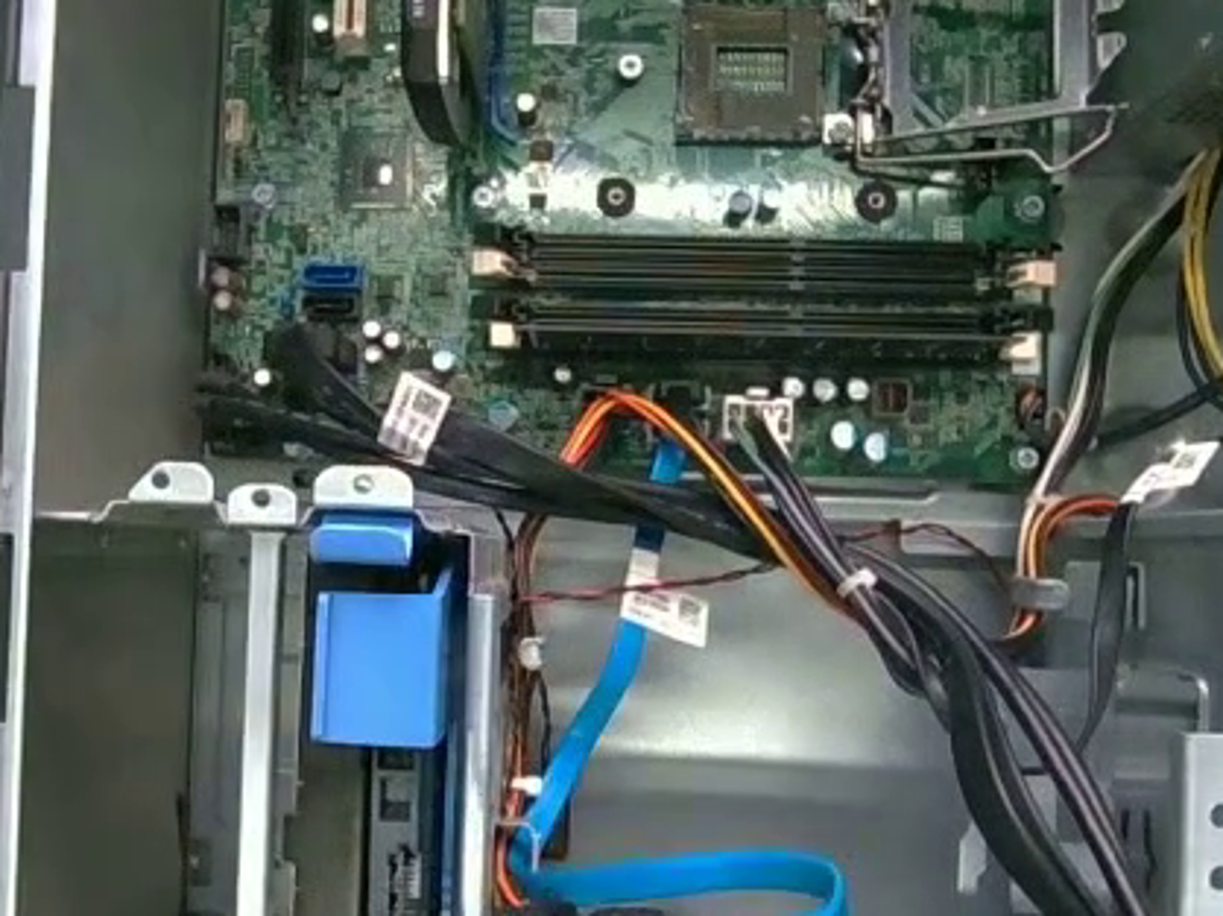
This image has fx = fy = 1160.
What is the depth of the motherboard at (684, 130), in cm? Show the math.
Actual span ≈ 24.1 cm
Edge pixels: (222, 115), (1068, 143)
Span in pixels = √((1068 - 222)² + (143 - 115)²) = 846 px
Distance from the camera = focal length × actual span / span in pixels = 1160 × 24.1 / 846 = 33.0 cm
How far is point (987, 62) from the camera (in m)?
0.331
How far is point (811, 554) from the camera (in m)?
0.279
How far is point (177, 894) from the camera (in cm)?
33.7
